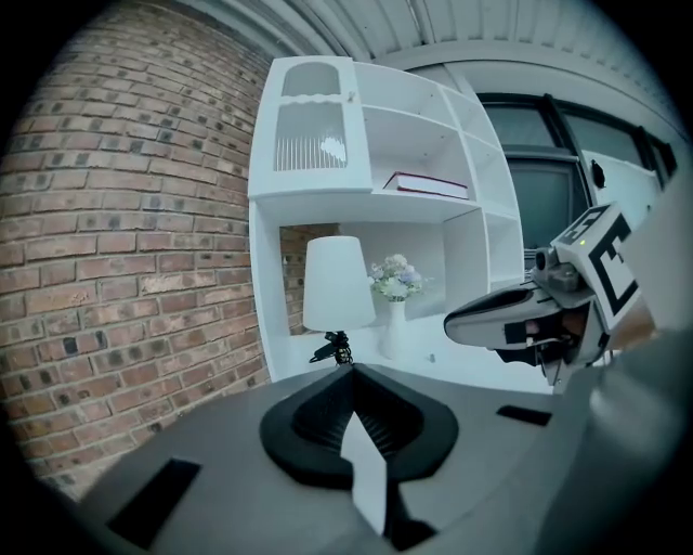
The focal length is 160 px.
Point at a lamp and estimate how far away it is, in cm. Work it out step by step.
Location: (338, 301)
Edges: (304, 299), (371, 299)
Size in the image = 371 − 304 = 67 px
Real size ≈ 12.9 cm
Distance = focal length × real size / size in the image = 160 × 12.9 / 67 = 30.8 cm
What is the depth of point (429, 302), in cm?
71.3
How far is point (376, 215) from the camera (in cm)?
54.4
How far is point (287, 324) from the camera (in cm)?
57.8
